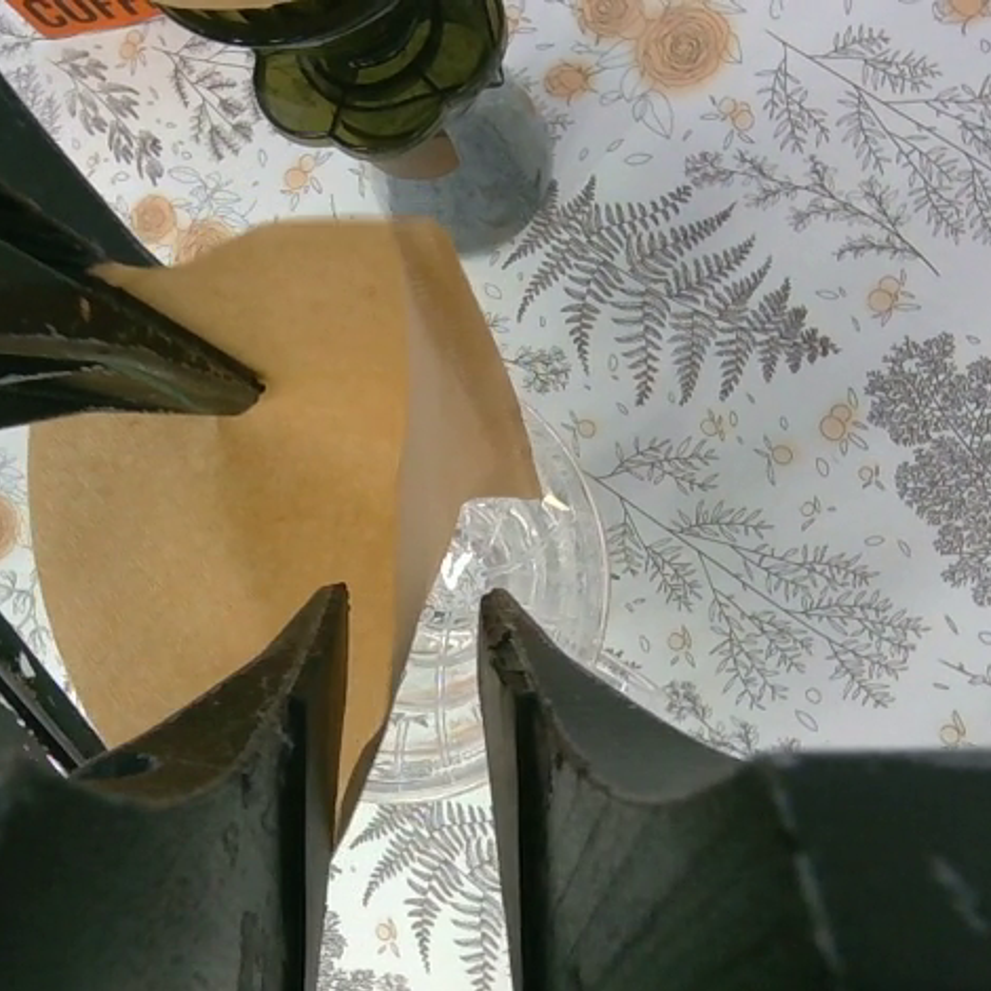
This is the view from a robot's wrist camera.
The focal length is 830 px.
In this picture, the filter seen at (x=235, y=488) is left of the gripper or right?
left

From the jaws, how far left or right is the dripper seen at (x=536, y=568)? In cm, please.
5.9 right

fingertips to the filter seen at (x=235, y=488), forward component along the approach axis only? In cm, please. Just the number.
3.0

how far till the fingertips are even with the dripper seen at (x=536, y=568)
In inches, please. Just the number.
5.8

